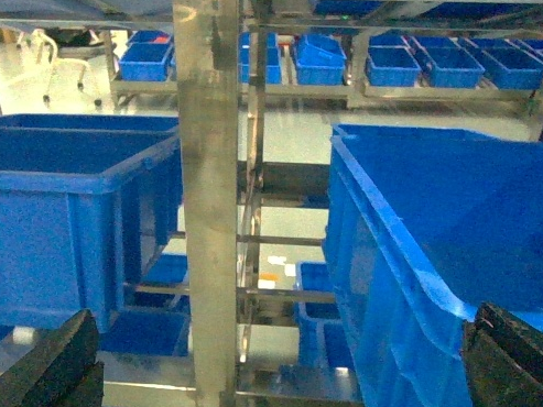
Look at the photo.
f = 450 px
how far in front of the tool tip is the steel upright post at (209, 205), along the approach 202 mm
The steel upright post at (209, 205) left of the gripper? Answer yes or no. yes
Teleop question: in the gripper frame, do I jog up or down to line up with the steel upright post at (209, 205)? down
